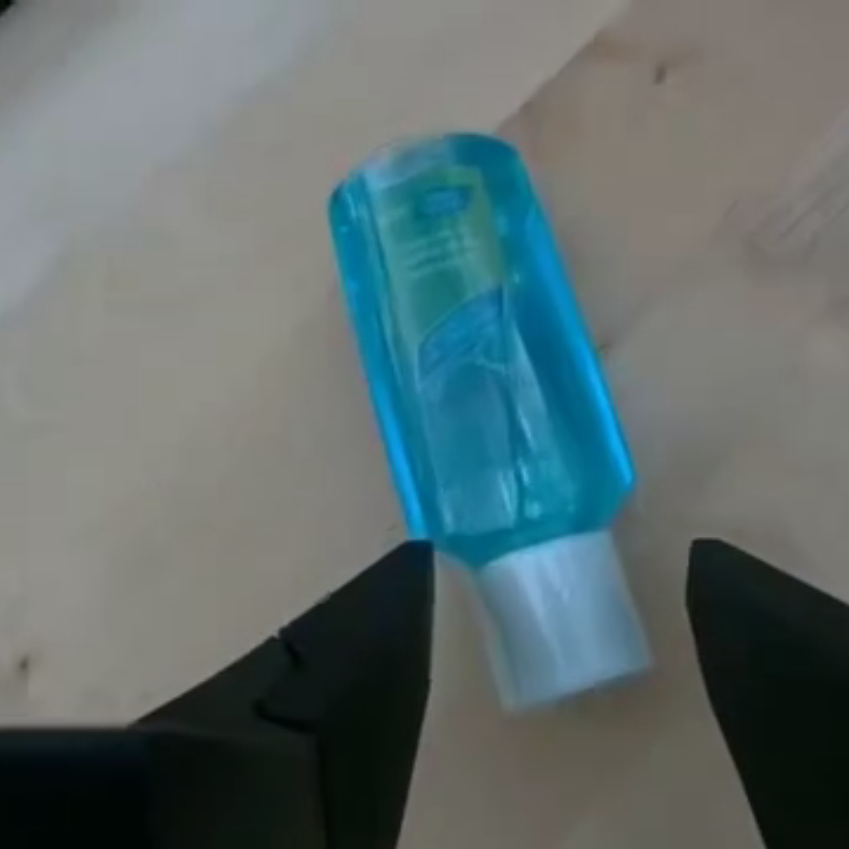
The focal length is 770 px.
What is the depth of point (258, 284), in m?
0.14
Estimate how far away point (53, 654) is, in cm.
12.9
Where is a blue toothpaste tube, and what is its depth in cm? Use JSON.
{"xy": [482, 354], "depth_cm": 11.1}
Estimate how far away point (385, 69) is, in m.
0.15
